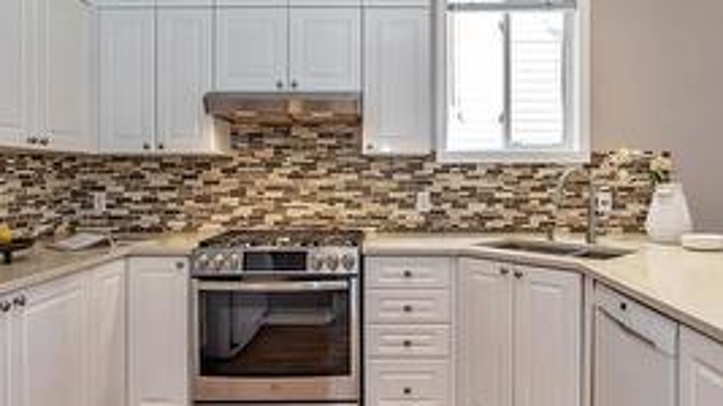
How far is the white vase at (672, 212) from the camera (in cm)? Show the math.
Edge pixels: (669, 181), (669, 243)
Actual size ≈ 29.4 cm
Apparent size = 243 - 181 = 62 px
Focal length ≈ 620 px
Depth = focal length * actual size / apparent size = 620 * 29.4 / 62 = 294.0 cm
